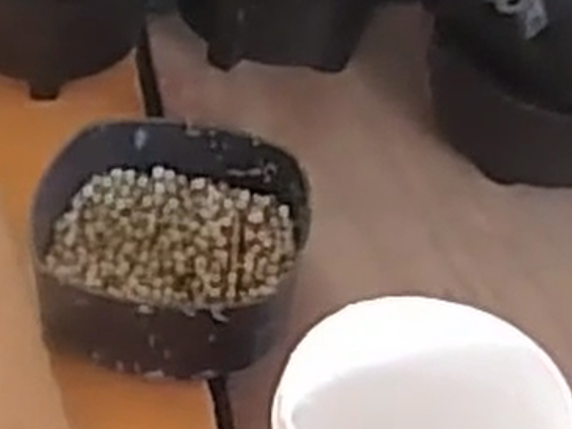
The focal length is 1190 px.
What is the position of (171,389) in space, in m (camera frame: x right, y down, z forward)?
(-0.049, 0.075, 0.504)

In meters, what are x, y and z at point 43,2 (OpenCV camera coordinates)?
(-0.129, -0.113, 0.629)

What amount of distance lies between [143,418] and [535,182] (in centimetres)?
26.2

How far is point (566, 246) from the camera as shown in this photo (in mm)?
611

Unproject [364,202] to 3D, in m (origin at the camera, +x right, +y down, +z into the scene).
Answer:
(0.039, -0.006, 0.619)

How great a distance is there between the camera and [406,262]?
1.942ft

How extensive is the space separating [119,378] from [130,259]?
0.227ft

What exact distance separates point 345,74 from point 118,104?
5.39 inches

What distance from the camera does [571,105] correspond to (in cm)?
57.5

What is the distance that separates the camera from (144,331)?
1.601ft

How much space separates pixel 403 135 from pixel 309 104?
5.6 centimetres

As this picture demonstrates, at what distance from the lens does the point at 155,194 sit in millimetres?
571

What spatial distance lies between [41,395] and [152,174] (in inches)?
5.37

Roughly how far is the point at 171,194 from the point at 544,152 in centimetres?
19.3

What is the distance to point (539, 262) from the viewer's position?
1.973ft

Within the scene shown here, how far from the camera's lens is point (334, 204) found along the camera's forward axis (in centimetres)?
61.2

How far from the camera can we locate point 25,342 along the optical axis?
0.501 metres

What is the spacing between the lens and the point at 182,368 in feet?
1.630
